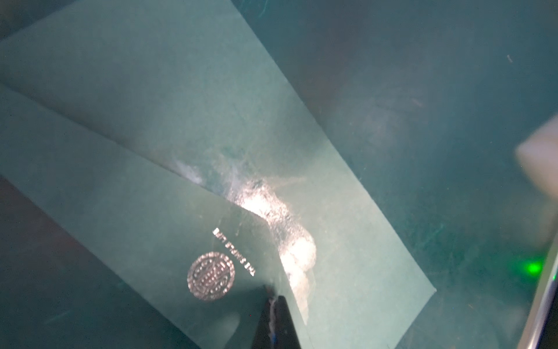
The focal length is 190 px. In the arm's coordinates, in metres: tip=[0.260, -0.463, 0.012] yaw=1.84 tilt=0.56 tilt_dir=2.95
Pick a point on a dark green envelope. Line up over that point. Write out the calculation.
Dark green envelope: pixel (211, 120)
Spot straight below the gripper: (275, 297)
Offset right in the image ≈ -0.030 m
Offset up in the image ≈ 0.080 m
Image right, in the arm's axes = (cos(yaw), sin(yaw)) = (cos(1.84), sin(1.84)) = (-0.266, 0.964)
Image up, in the arm's axes = (-sin(yaw), cos(yaw)) = (-0.964, -0.266)
Move = offset right * image right + offset up * image up = -0.030 * (-0.266, 0.964) + 0.080 * (-0.964, -0.266) = (-0.069, -0.050) m
Goal = tip + move = (0.260, -0.463) + (-0.069, -0.050) = (0.191, -0.513) m
Distance to move = sqrt((-0.069)^2 + (-0.050)^2) = 0.085 m
Lined up already (within 0.02 m)? 0.085 >= 0.02, so no
